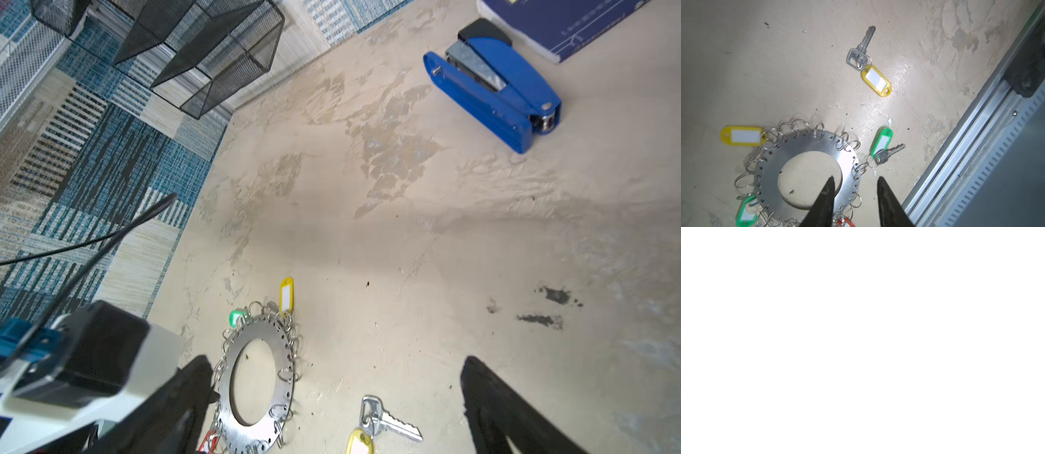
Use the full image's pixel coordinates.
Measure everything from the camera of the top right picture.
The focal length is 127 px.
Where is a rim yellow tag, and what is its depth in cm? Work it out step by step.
Pixel: (740, 135)
Edge pixels: (743, 145), (743, 125)
Apparent size = 145 - 125 = 20 px
True size: about 2.3 cm
Depth = focal length * true size / apparent size = 127 * 2.3 / 20 = 14.6 cm
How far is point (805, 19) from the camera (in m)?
0.141
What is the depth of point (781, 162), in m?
0.165
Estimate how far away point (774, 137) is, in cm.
16.0
